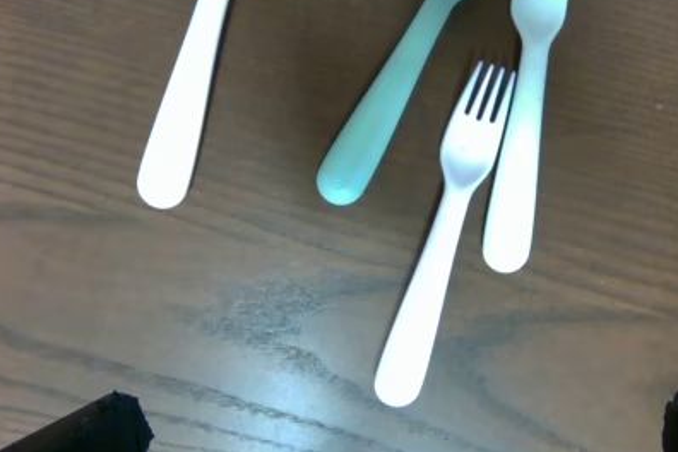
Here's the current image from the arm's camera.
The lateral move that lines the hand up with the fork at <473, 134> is 3 cm right.
